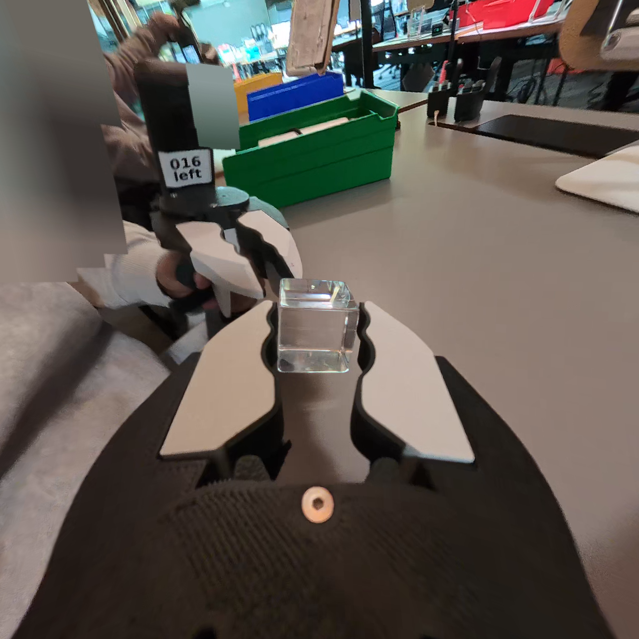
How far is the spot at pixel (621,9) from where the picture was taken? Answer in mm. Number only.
245
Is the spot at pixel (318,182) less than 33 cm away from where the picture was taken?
no
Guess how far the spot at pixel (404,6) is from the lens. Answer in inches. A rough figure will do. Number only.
173
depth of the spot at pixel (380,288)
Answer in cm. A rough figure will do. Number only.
29
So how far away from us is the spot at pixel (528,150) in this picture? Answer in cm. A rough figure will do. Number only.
44
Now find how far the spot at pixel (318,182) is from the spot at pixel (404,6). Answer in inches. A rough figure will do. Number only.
253
